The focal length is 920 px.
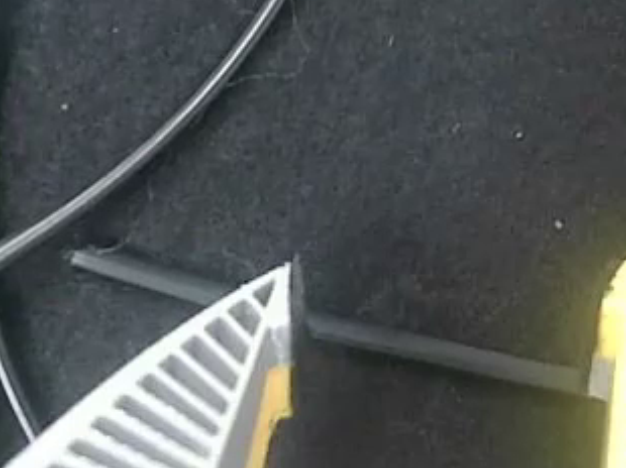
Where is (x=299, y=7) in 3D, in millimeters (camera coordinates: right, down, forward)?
(-2, -38, 152)

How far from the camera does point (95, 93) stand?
147 millimetres

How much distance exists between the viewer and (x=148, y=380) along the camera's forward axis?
4.17 inches

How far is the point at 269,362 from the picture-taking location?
11.5 cm

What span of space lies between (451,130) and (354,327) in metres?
0.037

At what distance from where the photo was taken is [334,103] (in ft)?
0.499

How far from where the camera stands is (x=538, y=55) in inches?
6.14

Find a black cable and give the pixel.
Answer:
[435, 356]

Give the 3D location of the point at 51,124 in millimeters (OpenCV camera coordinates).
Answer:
(-41, -17, 147)

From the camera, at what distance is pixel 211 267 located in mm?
150

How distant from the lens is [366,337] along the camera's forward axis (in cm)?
15.1

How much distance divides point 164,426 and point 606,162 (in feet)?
0.307

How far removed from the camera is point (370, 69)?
153mm
